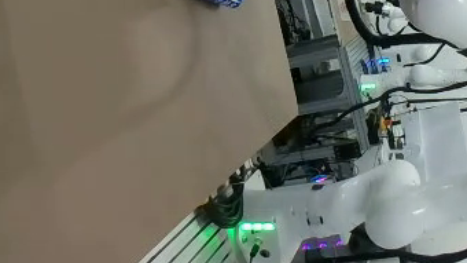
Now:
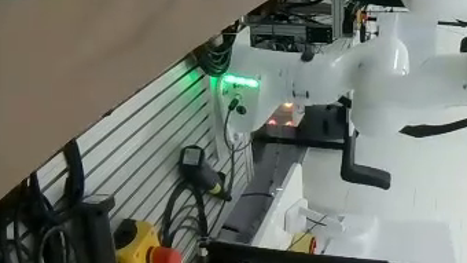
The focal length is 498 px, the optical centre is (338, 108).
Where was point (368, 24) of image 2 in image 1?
[394, 128]
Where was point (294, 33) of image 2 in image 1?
[325, 155]
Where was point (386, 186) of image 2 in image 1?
out of view
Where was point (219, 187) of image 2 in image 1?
out of view
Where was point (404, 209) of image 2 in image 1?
out of view
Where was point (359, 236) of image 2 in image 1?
out of view
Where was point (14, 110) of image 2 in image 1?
out of view
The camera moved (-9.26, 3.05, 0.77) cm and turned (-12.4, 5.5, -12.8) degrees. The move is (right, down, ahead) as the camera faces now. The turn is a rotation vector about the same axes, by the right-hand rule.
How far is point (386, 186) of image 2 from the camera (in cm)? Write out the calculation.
Same point in image 1: out of view, so can't triangulate
Estimated depth ≈ 348.8 cm
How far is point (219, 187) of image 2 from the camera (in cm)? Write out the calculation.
Same point in image 1: out of view, so can't triangulate
Estimated depth ≈ 103.0 cm
